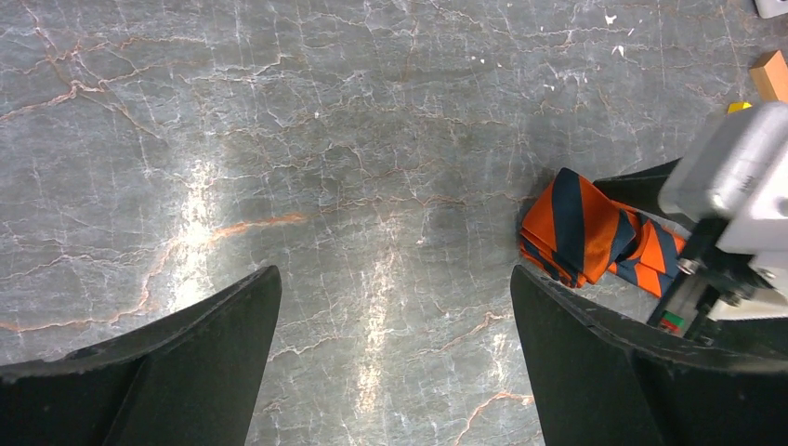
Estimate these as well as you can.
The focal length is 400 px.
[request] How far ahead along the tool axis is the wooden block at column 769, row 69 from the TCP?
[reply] The wooden block at column 769, row 69: 9.6 in.
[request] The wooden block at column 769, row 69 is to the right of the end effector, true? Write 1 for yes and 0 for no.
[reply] 1
